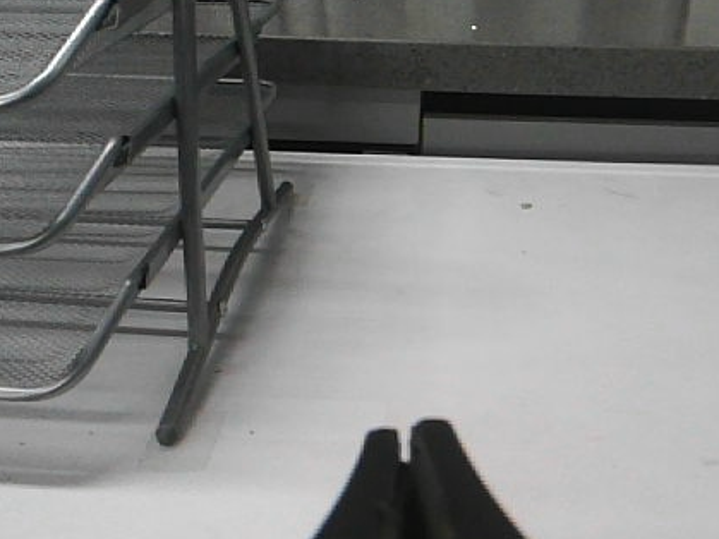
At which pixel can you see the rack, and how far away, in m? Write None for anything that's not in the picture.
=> (66, 55), 0.31 metres
